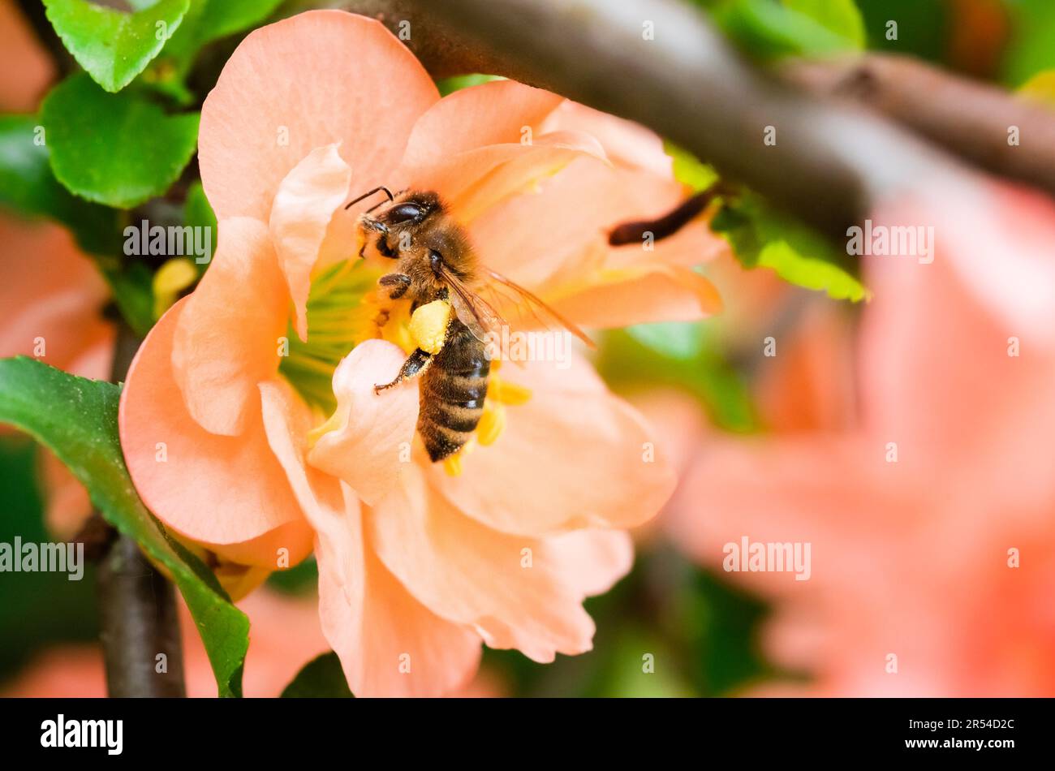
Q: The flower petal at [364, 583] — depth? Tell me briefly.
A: The camera is 7.8 centimetres from the flower petal at [364, 583].
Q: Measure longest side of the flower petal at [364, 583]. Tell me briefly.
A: It's about 1.6 centimetres long.
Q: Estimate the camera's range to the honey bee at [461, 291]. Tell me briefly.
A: Estimated at 8.7 centimetres.
